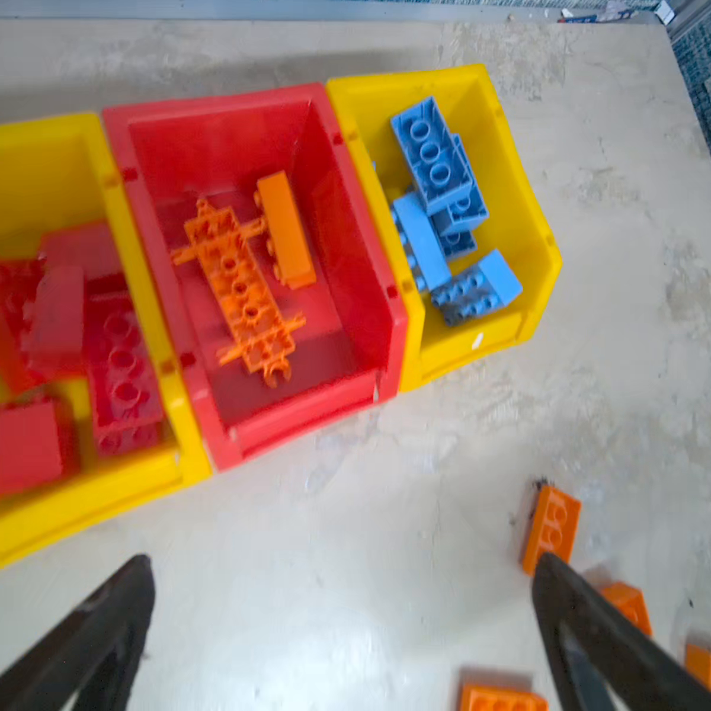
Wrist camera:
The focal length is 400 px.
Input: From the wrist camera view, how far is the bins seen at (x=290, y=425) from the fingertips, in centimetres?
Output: Distance is 14.2cm.
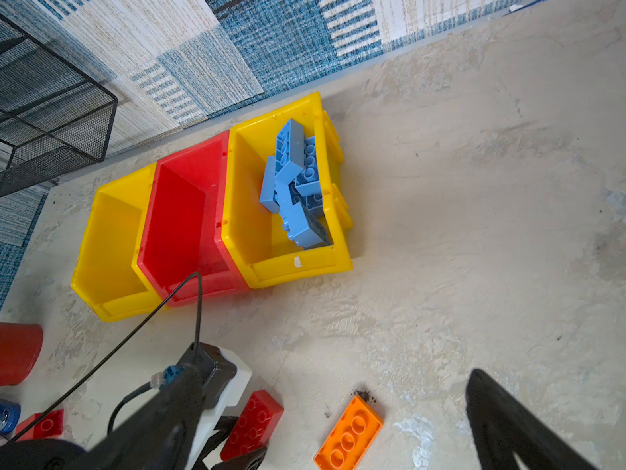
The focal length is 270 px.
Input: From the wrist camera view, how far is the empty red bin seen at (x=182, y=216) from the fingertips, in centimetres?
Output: Distance is 36.1cm.
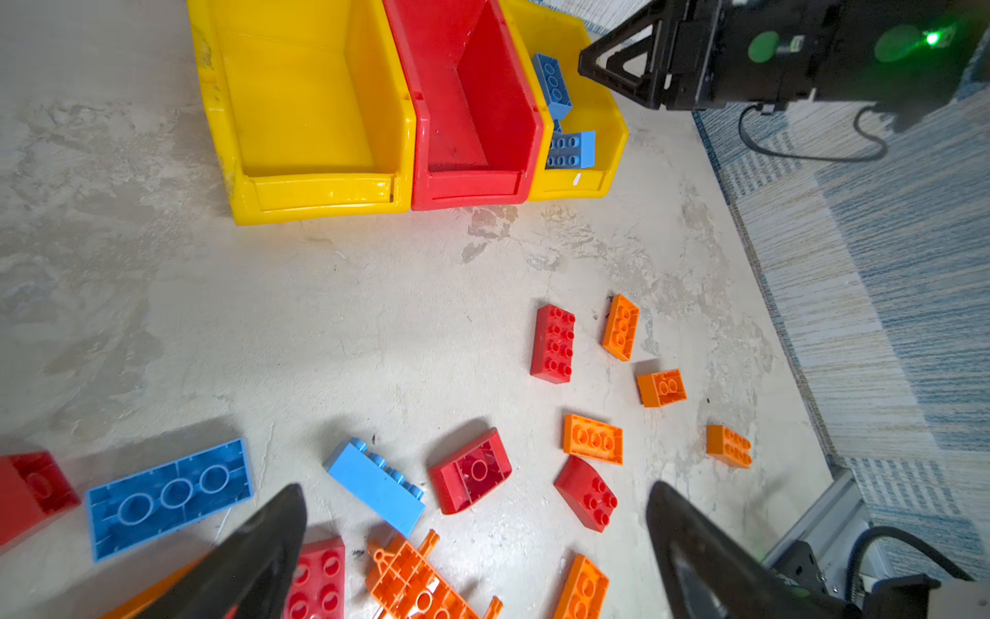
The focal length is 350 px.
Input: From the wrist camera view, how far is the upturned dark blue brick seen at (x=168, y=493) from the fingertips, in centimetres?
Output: Distance is 18.6cm.
